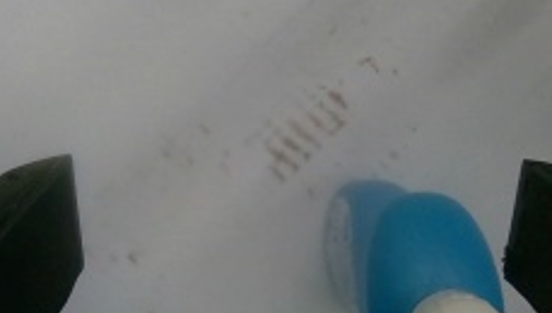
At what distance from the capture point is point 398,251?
0.206m

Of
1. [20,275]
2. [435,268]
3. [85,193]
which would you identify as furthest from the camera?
[85,193]

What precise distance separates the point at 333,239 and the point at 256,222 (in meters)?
0.054

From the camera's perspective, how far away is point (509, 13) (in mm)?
368

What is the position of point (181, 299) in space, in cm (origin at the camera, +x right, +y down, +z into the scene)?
(-6.6, 10.0, 36.4)

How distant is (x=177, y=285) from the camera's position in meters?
0.363

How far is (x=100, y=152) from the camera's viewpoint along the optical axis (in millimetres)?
362

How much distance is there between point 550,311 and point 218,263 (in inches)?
11.50

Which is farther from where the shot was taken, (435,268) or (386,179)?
(386,179)

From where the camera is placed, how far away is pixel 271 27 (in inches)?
14.37

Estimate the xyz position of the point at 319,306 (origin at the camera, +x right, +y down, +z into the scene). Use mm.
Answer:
(29, 104, 367)

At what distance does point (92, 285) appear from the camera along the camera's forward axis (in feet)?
1.186

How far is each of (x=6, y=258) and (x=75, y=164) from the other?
0.309 m

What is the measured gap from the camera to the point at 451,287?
190 mm

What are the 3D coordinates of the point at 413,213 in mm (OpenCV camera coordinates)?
(55, 23, 215)

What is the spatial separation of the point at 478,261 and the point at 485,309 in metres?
0.025

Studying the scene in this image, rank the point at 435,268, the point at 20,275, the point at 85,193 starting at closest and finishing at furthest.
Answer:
the point at 20,275 < the point at 435,268 < the point at 85,193

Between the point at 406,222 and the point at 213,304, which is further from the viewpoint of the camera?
the point at 213,304

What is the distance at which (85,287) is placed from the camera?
361 millimetres

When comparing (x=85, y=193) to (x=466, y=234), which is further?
(x=85, y=193)

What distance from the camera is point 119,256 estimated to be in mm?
362

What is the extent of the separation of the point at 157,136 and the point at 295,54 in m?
0.112

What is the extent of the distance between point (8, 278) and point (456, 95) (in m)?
0.343
